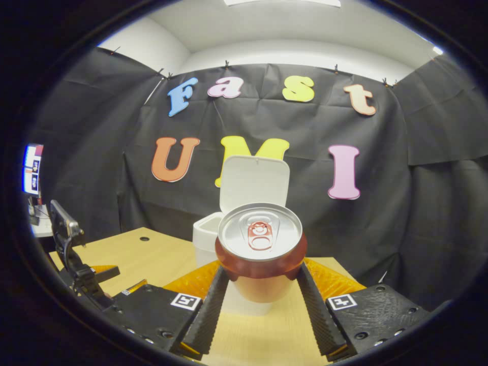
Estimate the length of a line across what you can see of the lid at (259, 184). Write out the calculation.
Actual size ≈ 19.0 cm
Edges: (221, 183), (287, 186)
Size in pixels = √((287 − 221)² + (186 − 183)²) = 66 px
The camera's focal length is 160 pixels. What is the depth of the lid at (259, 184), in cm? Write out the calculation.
Depth = focal length × actual size ÷ size in pixels = 160 × 19.0 ÷ 66 = 46.1 cm
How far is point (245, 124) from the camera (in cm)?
80.2
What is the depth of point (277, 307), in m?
0.35
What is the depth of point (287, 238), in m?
0.10
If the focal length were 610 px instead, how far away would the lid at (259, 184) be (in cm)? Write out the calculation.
Depth = focal length × actual size ÷ size in pixels = 610 × 19.0 ÷ 66 = 175.6 cm
